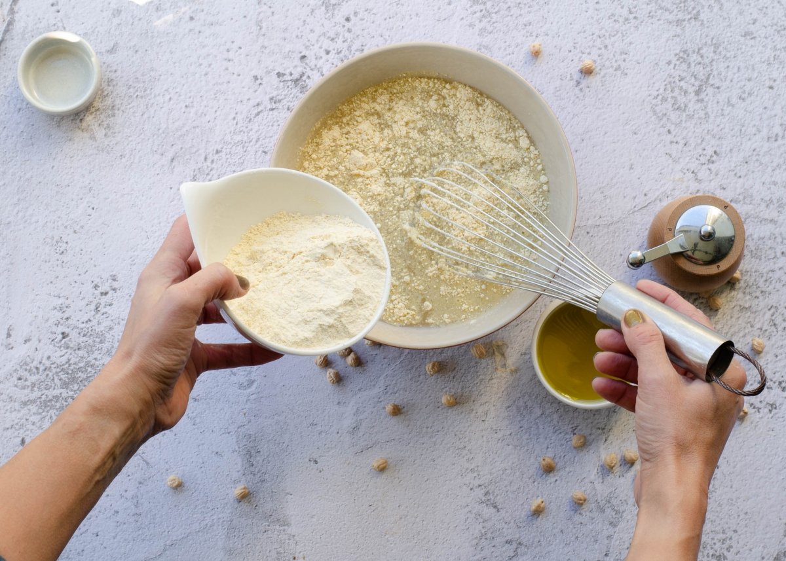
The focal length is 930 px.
The bowl of olive oil at pixel column 567, row 354 — how long is it in mm? Roughly is fine. 80
What's the wooden pepper grinder's width in mm? Roughly is fine. 70
